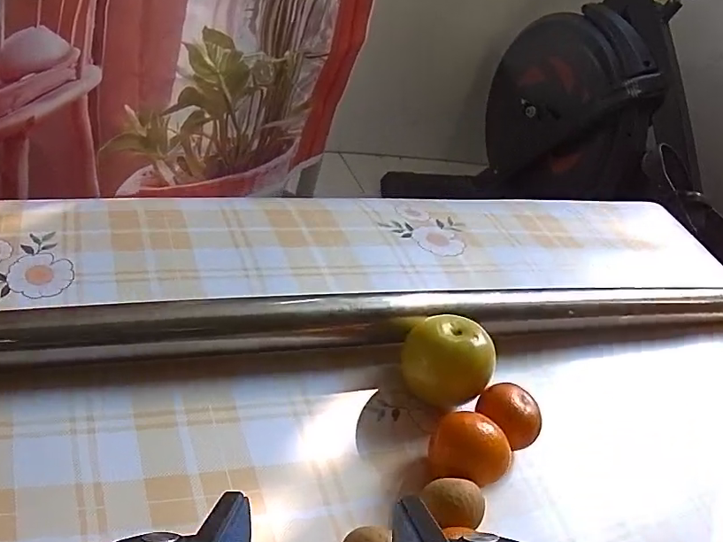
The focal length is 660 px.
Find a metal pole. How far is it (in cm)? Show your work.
Location: (145, 330)
Edges: (234, 298), (237, 352)
Size in the image = sqrt((237 - 234)**2 + (352 - 298)**2) = 54 px
Physical size ~ 2.7 cm
Distance = focal length * physical size / size in the image = 660 * 2.7 / 54 = 33.0 cm
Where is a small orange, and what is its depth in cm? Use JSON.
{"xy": [509, 406], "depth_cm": 31.3}
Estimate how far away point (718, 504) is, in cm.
33.3
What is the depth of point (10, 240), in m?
0.364
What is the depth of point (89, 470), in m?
0.268
